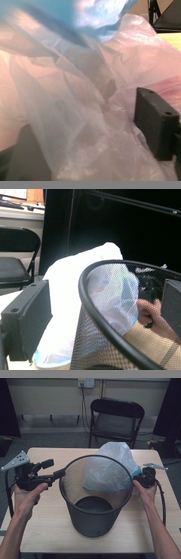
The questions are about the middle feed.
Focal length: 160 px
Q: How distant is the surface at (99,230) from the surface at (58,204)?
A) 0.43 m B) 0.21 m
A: A) 0.43 m
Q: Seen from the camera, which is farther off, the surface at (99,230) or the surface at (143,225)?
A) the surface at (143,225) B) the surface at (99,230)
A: B) the surface at (99,230)
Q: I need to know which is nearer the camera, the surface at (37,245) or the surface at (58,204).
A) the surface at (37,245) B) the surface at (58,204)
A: A) the surface at (37,245)
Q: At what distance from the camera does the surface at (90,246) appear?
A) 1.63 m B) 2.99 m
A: A) 1.63 m
